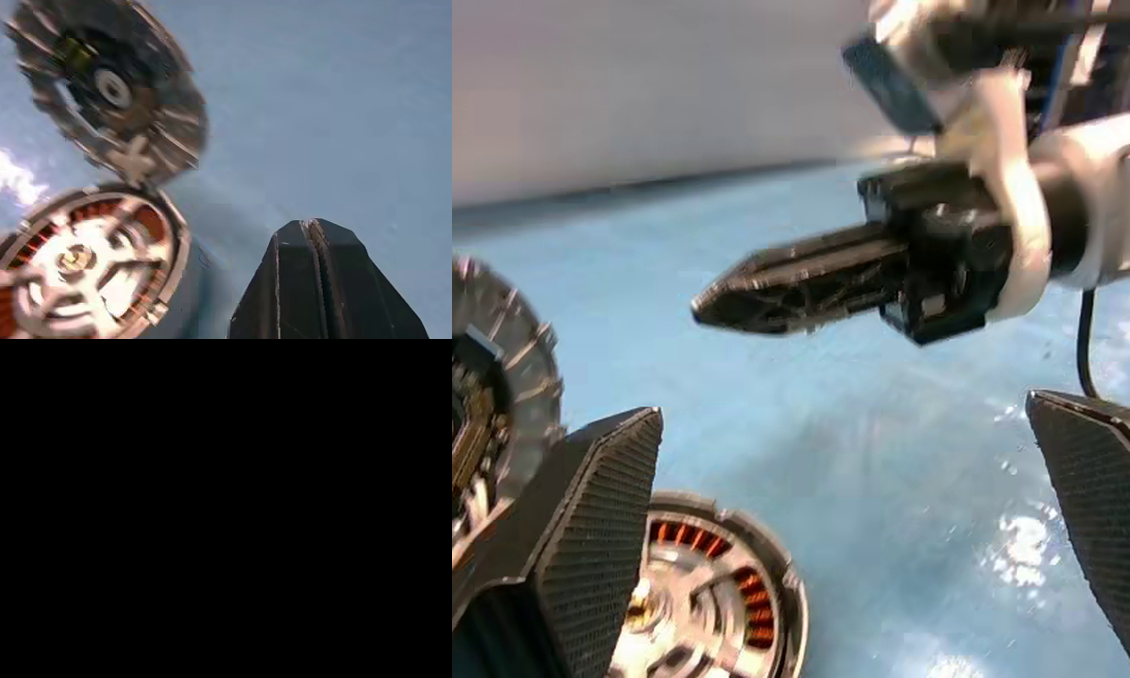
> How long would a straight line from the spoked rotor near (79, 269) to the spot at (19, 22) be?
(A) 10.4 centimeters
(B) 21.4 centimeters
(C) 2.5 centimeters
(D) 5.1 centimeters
A
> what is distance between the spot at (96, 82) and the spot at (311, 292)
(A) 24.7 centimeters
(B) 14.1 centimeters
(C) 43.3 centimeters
B
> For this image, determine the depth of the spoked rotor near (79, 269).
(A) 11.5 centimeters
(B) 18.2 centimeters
B
